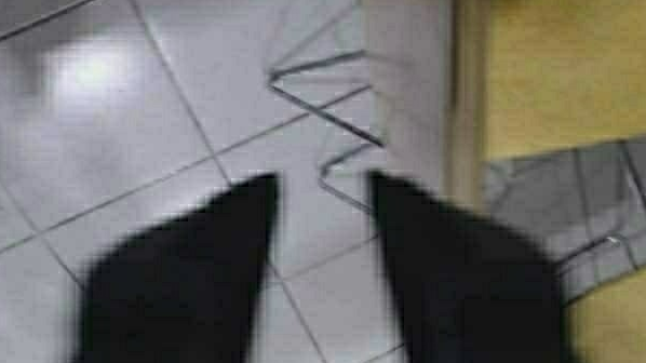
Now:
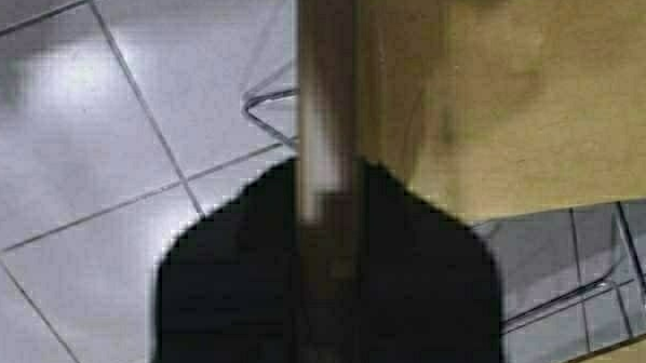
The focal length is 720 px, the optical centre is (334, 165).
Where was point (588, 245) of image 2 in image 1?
[596, 202]
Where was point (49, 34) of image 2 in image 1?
[87, 19]
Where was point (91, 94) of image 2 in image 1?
[126, 75]
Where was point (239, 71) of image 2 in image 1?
[263, 48]
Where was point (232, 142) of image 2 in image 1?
[258, 116]
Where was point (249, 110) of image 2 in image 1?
[273, 84]
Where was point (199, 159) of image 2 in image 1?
[227, 133]
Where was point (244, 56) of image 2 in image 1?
[267, 33]
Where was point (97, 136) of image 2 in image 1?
[133, 115]
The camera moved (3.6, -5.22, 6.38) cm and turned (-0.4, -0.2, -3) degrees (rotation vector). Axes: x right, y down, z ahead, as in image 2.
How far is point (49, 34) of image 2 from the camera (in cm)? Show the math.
Match in image 1: (87, 19)
Lens distortion: small
Corrected for the turn = (87, 19) rotated by (0.4, 0.2, 3) degrees = (98, 1)
Parallax in x = 98 - 49 = 49 px
Pixels from centre = 98 - 334 = -236 px
Depth = (focal length * move right - pixels from centre * move ahead) / parallax = (720 * 3.6 - (-236) * 6.38) / 49 = (2592 - (-1505.68)) / 49 = 4097.68 / 49 = 83.6 cm
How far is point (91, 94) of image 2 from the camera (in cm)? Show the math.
Match in image 1: (126, 75)
Lens distortion: small
Corrected for the turn = (126, 75) rotated by (0.4, 0.2, 3) degrees = (134, 59)
Parallax in x = 134 - 91 = 43 px
Pixels from centre = 134 - 334 = -200 px
Depth = (focal length * move right - pixels from centre * move ahead) / parallax = (720 * 3.6 - (-200) * 6.38) / 43 = (2592 - (-1276)) / 43 = 3868 / 43 = 90.0 cm
